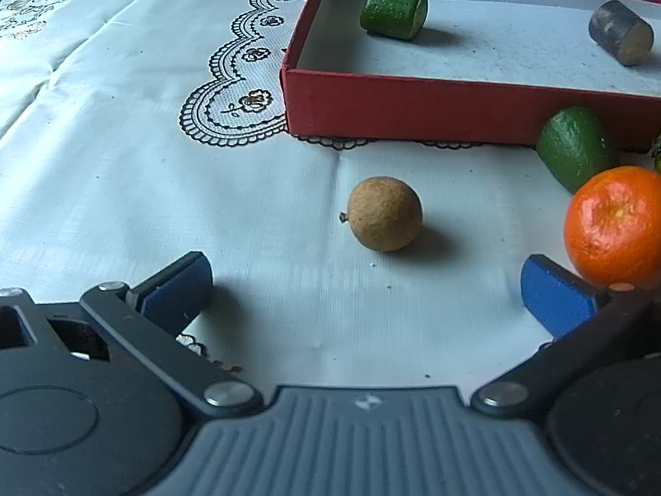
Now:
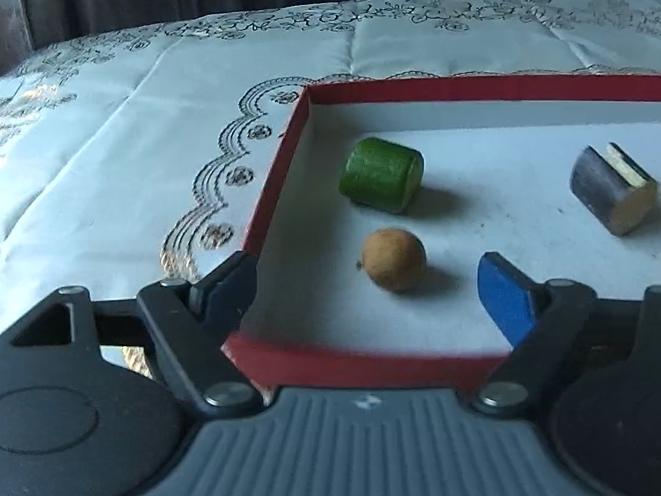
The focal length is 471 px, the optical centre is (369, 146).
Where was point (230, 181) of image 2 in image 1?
[264, 23]
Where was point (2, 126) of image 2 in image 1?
[33, 7]
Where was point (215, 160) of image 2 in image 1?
[248, 12]
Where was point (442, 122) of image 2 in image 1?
out of view
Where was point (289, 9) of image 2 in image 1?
out of view
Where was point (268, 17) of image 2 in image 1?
out of view
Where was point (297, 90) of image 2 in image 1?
out of view
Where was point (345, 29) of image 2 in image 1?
out of view
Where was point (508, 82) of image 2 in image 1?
out of view
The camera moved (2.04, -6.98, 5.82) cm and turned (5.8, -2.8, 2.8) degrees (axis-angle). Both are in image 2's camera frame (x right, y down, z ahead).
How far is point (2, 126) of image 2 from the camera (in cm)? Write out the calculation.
Match in image 1: (33, 7)
Lens distortion: too large to triangulate
Depth ≈ 35.7 cm
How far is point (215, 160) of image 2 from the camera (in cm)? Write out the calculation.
Match in image 1: (248, 12)
Lens distortion: too large to triangulate
Depth ≈ 28.5 cm
